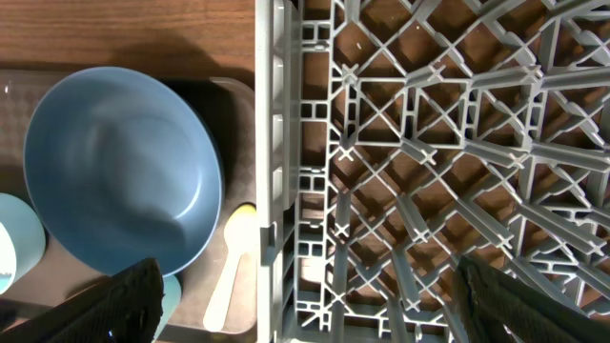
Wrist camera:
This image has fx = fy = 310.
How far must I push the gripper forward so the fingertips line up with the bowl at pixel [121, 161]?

Counting only the direction the gripper points, the bowl at pixel [121, 161] is ahead of the jaw tips by 23.0 centimeters.

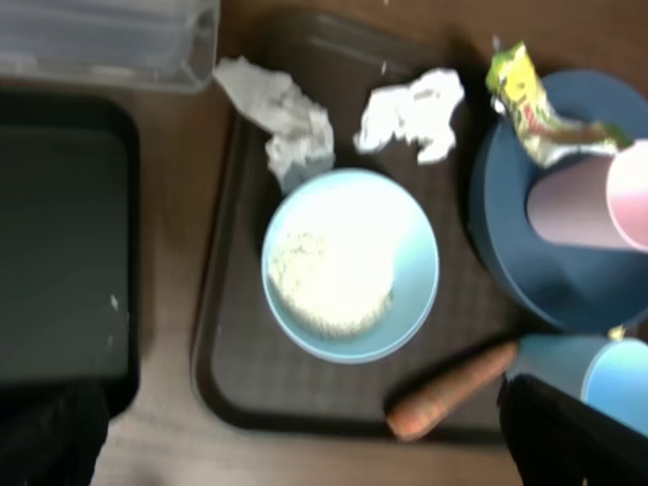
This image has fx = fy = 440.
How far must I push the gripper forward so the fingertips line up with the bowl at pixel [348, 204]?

Counting only the direction the gripper points, the bowl at pixel [348, 204] is ahead of the jaw tips by 20.7 centimeters.

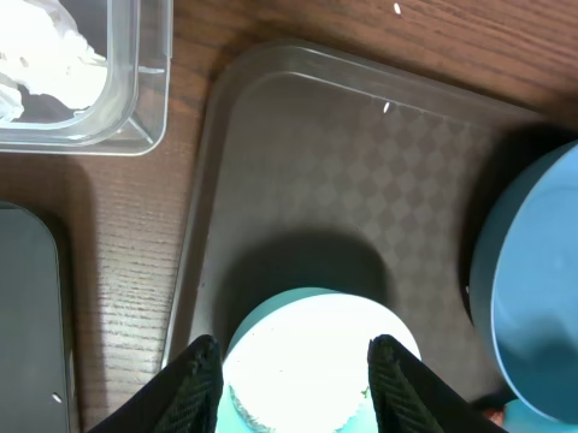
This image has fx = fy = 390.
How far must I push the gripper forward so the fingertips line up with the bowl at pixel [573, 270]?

Counting only the direction the gripper points, the bowl at pixel [573, 270] is ahead of the jaw tips by 18.1 centimeters.

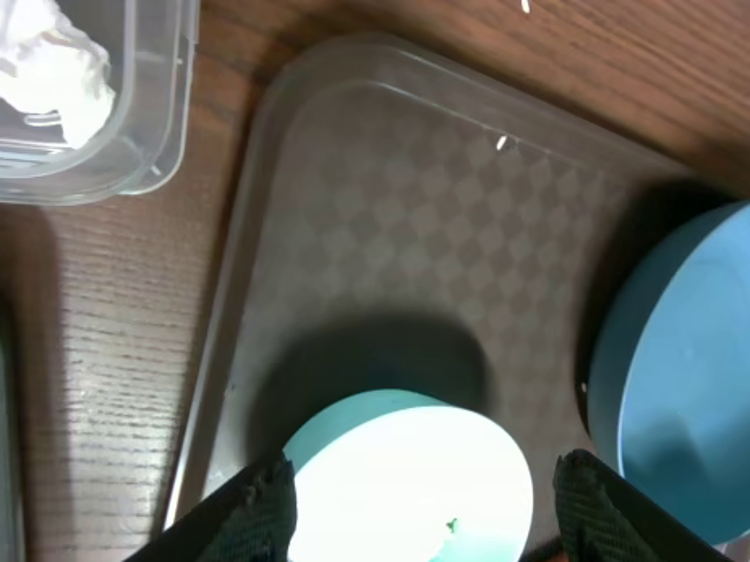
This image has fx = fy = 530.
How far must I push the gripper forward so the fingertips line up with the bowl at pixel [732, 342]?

Counting only the direction the gripper points, the bowl at pixel [732, 342] is ahead of the jaw tips by 21.6 centimeters.

